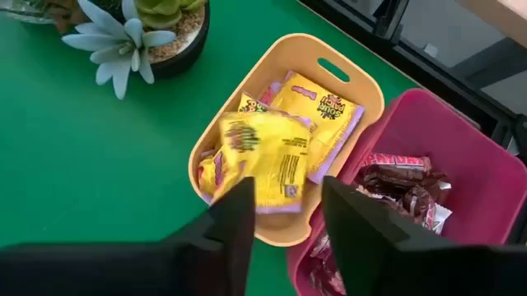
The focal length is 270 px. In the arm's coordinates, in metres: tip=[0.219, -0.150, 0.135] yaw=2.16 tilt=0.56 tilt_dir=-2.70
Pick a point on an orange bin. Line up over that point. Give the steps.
Orange bin: at (361, 74)
Spot straight below the gripper: (264, 196)
Error right in the image ~ 0.080 m
Error up in the image ~ 0.099 m
Image right, in the arm's axes = (cos(yaw), sin(yaw)) = (cos(2.16), sin(2.16)) = (-0.556, 0.831)
Image up, in the arm's axes = (-sin(yaw), cos(yaw)) = (-0.831, -0.556)
Move = error right * image right + error up * image up = 0.080 * (-0.556, 0.831) + 0.099 * (-0.831, -0.556) = (-0.127, 0.011) m
Goal = tip + move = (0.219, -0.150) + (-0.127, 0.011) = (0.092, -0.139) m
Length of the move = sqrt((-0.127)**2 + 0.011**2) = 0.127 m
Lined up before the move (within 0.02 m)? 0.127 >= 0.02, so no
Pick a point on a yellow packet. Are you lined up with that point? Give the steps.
Yellow packet: at (263, 160)
Spot straight below the gripper: (264, 196)
Error right in the image ~ -0.002 m
Error up in the image ~ 0.026 m
Image right, in the arm's axes = (cos(yaw), sin(yaw)) = (cos(2.16), sin(2.16)) = (-0.556, 0.831)
Image up, in the arm's axes = (-sin(yaw), cos(yaw)) = (-0.831, -0.556)
Move = error right * image right + error up * image up = -0.002 * (-0.556, 0.831) + 0.026 * (-0.831, -0.556) = (-0.020, -0.016) m
Goal = tip + move = (0.219, -0.150) + (-0.020, -0.016) = (0.199, -0.166) m
Length of the move = sqrt((-0.020)**2 + (-0.016)**2) = 0.026 m
Lined up (within 0.02 m)? 0.026 >= 0.02, so no
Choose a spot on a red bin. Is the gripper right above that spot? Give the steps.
Red bin: at (486, 164)
Spot straight below the gripper: (264, 196)
Error right in the image ~ 0.200 m
Error up in the image ~ 0.029 m
Image right, in the arm's axes = (cos(yaw), sin(yaw)) = (cos(2.16), sin(2.16)) = (-0.556, 0.831)
Image up, in the arm's axes = (-sin(yaw), cos(yaw)) = (-0.831, -0.556)
Move = error right * image right + error up * image up = 0.200 * (-0.556, 0.831) + 0.029 * (-0.831, -0.556) = (-0.135, 0.150) m
Goal = tip + move = (0.219, -0.150) + (-0.135, 0.150) = (0.084, 0.000) m
Length of the move = sqrt((-0.135)**2 + 0.150**2) = 0.202 m
Lined up (within 0.02 m)? 0.202 >= 0.02, so no
